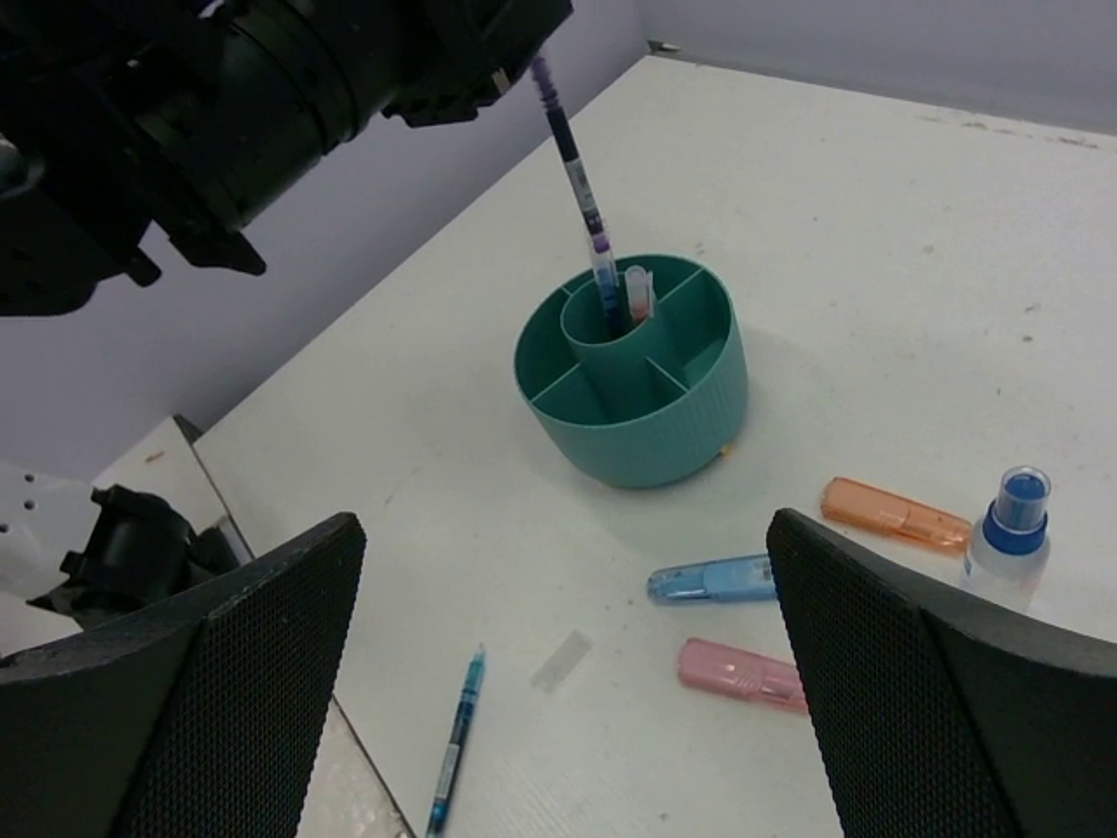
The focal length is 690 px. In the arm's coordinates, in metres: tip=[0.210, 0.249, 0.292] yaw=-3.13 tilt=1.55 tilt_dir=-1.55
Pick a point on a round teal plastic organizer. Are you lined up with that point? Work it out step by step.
Round teal plastic organizer: at (637, 374)
Spot straight below the gripper: (759, 776)
Error right in the picture: about -0.028 m
Error up in the picture: about 0.215 m
Picture right, in the arm's axes = (cos(yaw), sin(yaw)) = (cos(-3.13), sin(-3.13)) = (-1.000, -0.012)
Picture up, in the arm's axes = (-sin(yaw), cos(yaw)) = (0.012, -1.000)
Move = error right * picture right + error up * picture up = -0.028 * (-1.000, -0.012) + 0.215 * (0.012, -1.000) = (0.031, -0.215) m
New position = tip + move = (0.210, 0.249) + (0.031, -0.215) = (0.241, 0.034) m
Length of the move = sqrt(0.031^2 + (-0.215)^2) = 0.217 m
Lined up (within 0.02 m)? 0.217 >= 0.02, so no
